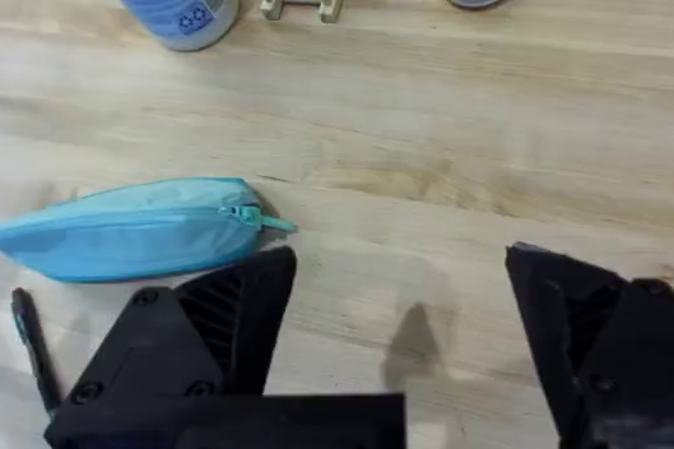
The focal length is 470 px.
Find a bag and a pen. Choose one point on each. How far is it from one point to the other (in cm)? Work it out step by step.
Bag: at (125, 230), depth: about 37.4 cm
Pen: at (35, 352), depth: about 43.2 cm
Gap across the image: about 16.5 cm
Depth gap = 43.2 - 37.4 = 5.8 cm
Distance = sqrt(gap across the image^2 + depth gap^2) = sqrt(16.5^2 + 5.8^2) = 17.5 cm
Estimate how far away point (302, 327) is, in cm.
40.9
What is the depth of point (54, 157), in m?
0.51
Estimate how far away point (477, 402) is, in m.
0.37
